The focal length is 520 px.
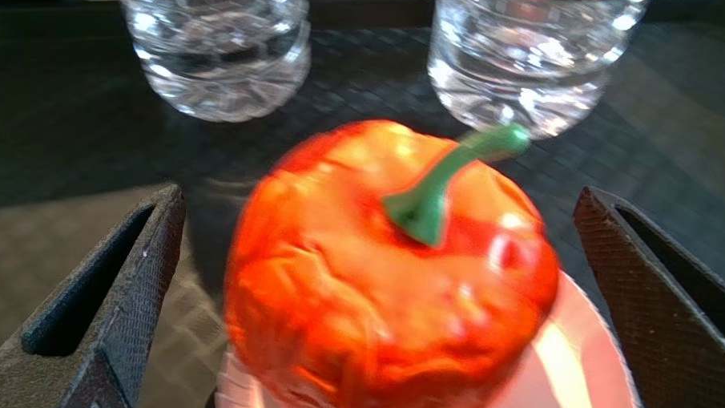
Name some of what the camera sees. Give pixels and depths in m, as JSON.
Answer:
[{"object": "orange-red pepper", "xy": [387, 288], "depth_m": 0.094}]

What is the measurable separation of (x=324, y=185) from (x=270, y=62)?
4.42 inches

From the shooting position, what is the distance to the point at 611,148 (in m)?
0.206

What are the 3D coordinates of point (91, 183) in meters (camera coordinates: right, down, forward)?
(-0.101, -0.008, 0.185)

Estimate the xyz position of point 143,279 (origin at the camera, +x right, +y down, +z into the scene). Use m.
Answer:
(-0.039, 0.013, 0.089)

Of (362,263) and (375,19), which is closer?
(362,263)

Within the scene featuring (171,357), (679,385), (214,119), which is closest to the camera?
(679,385)

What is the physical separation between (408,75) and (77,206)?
14.6cm

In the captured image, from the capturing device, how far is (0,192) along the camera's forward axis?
0.593 feet

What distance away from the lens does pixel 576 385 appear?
0.147 metres

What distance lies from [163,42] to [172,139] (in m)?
0.037

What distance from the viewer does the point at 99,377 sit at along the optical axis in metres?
0.071

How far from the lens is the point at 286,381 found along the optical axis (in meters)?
0.098

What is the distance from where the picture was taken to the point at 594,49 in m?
0.176

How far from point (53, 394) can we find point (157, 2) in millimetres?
149

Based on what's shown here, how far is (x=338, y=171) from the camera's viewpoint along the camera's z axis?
0.109 meters

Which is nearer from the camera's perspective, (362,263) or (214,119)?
(362,263)

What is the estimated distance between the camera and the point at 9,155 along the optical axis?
0.192 m
